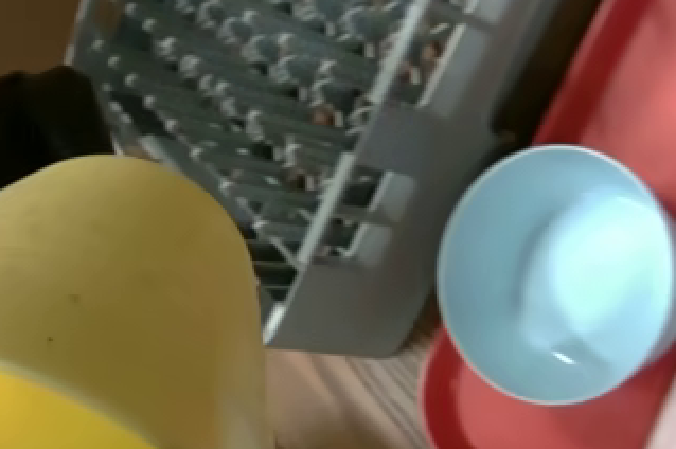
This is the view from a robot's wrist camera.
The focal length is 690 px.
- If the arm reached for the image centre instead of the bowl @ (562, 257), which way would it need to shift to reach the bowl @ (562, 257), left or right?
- Right.
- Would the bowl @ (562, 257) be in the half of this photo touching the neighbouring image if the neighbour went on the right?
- Yes.
